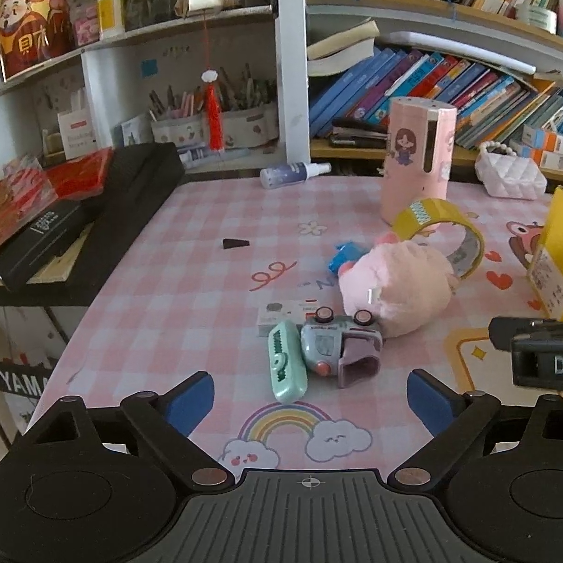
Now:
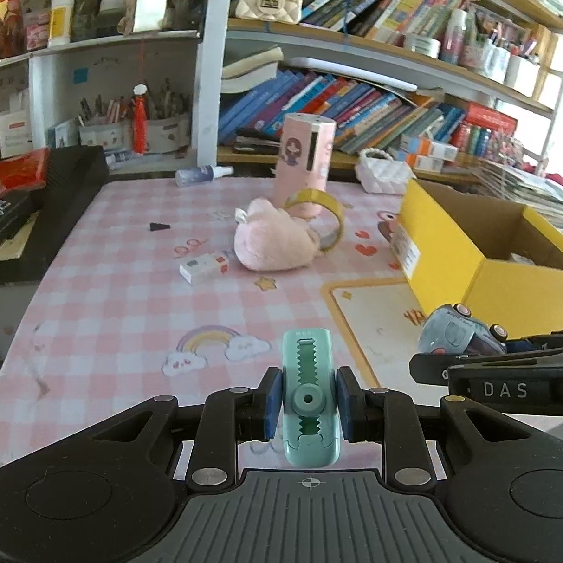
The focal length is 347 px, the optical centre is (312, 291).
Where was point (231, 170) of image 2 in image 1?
[328, 167]
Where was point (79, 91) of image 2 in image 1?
[149, 84]
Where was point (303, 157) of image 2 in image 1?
[419, 154]
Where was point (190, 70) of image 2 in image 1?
[272, 54]
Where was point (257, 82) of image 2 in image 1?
[352, 62]
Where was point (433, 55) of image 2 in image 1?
[551, 29]
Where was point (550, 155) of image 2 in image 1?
out of view
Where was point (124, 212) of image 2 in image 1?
[195, 222]
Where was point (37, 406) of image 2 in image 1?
hidden
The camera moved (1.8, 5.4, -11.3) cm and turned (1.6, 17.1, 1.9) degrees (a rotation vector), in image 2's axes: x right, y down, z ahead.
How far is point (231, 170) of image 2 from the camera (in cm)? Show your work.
In image 1: (328, 167)
Lens distortion: too large to triangulate
Depth ≈ 66.5 cm
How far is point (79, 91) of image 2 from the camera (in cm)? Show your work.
In image 1: (149, 84)
Lens distortion: too large to triangulate
Depth ≈ 67.0 cm
